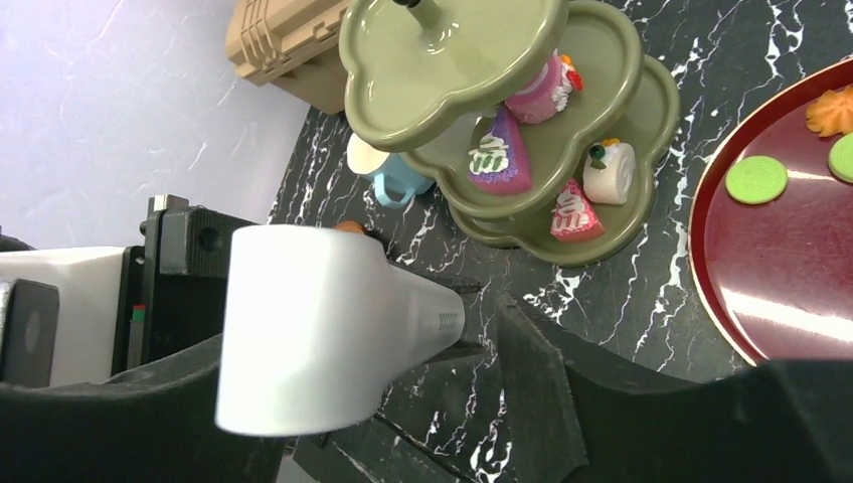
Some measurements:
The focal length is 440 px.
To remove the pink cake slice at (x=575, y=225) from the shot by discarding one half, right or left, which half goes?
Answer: right
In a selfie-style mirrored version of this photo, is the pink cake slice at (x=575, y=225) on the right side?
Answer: no
